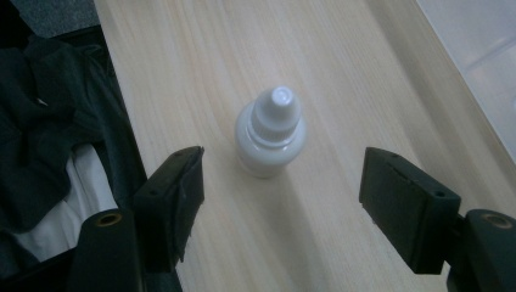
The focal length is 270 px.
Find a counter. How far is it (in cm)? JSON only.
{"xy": [340, 73], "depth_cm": 17.3}
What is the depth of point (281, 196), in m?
0.154
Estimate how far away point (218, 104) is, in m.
0.164
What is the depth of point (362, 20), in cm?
18.3
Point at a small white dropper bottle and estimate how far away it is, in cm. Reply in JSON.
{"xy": [270, 132], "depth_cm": 9.1}
